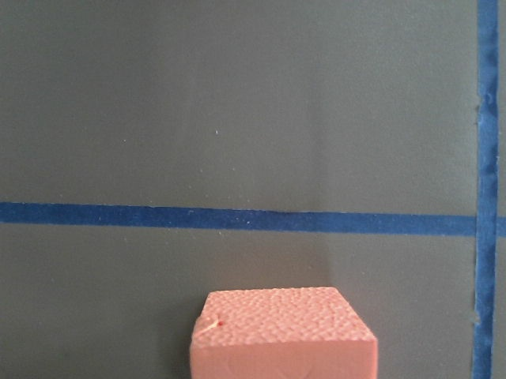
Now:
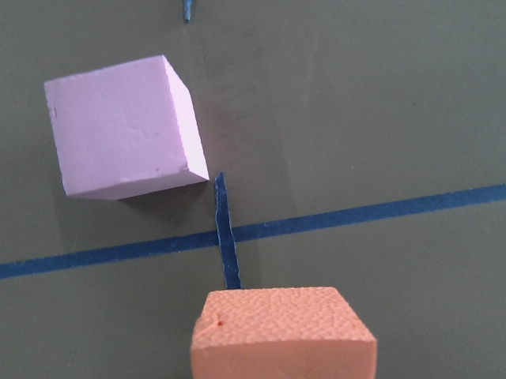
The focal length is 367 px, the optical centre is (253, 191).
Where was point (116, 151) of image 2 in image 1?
out of view
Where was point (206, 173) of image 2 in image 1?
out of view
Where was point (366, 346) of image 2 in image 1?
moved
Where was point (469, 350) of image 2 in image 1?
out of view
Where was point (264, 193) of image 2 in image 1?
out of view
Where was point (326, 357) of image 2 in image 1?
moved
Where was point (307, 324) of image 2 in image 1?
moved
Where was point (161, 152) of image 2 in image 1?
out of view
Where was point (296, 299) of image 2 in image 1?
moved
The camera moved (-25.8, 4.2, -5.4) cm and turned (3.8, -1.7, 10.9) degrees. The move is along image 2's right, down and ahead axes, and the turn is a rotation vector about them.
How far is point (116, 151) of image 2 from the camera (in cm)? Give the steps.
Same point in image 1: out of view, so can't triangulate
Depth by eye ≈ 17.8 cm
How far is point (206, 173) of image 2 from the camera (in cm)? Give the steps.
Same point in image 1: out of view, so can't triangulate
Depth by eye ≈ 23.0 cm
